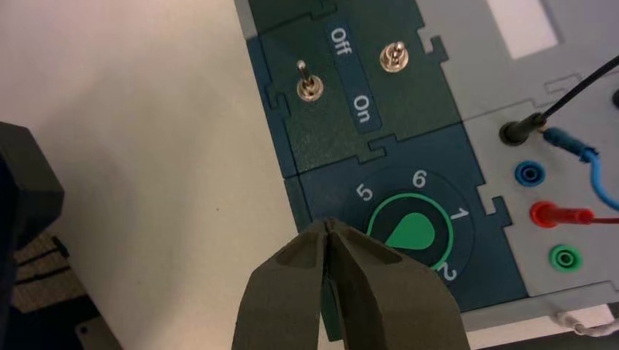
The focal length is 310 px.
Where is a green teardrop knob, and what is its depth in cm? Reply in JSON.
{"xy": [411, 232], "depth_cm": 15.4}
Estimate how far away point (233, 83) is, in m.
0.302
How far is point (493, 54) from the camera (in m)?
0.175
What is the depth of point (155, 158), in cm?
31.1
